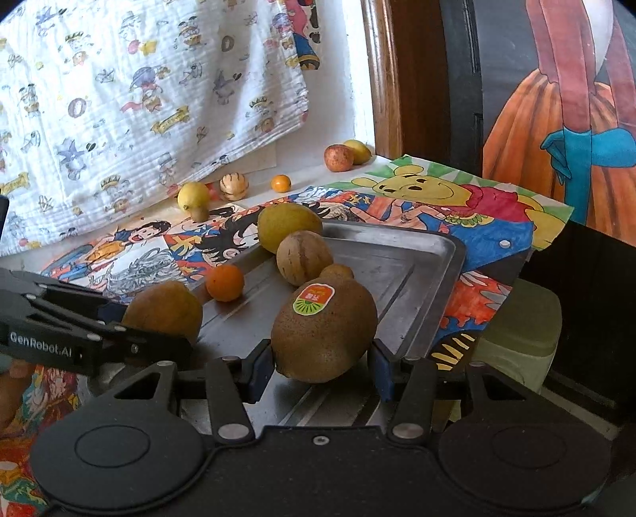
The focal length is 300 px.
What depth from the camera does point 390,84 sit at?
1.728 feet

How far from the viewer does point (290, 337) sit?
0.402 ft

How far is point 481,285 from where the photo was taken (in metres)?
0.212

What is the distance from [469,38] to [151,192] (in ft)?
2.605

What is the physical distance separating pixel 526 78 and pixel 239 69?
621mm

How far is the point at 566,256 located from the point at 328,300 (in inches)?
29.40

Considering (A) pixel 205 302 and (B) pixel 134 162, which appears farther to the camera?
(B) pixel 134 162

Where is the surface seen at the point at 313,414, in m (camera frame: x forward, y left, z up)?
(0.144, 0.004, -0.074)

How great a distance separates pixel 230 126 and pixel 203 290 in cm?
37.3

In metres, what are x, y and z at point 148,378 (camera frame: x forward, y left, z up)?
(0.073, 0.051, -0.031)

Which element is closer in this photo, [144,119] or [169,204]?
[144,119]

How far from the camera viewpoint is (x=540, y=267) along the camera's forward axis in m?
0.630

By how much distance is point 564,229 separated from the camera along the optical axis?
0.537m

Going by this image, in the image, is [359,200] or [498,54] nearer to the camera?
[359,200]

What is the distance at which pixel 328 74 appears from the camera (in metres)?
0.567

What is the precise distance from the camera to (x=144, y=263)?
1.042ft

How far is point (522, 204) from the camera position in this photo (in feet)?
1.202

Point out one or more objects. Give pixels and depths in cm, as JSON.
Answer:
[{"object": "kiwi", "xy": [324, 327], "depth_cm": 12.1}]
